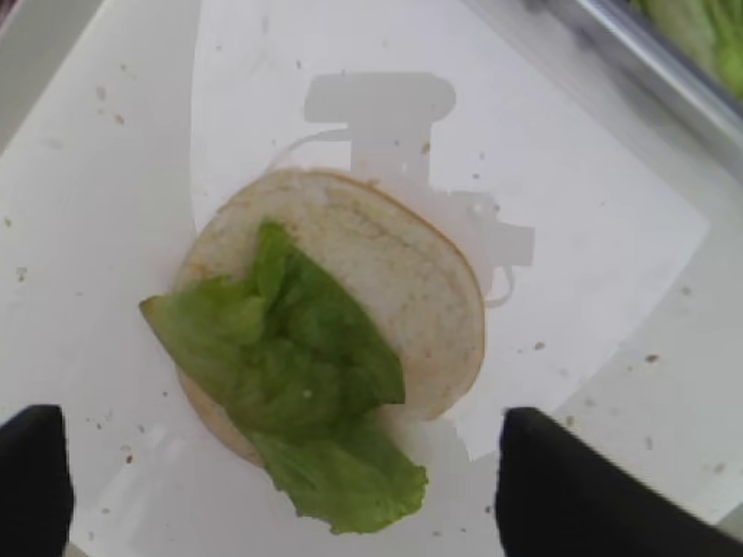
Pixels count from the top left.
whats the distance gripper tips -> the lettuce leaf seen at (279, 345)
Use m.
0.068 m.
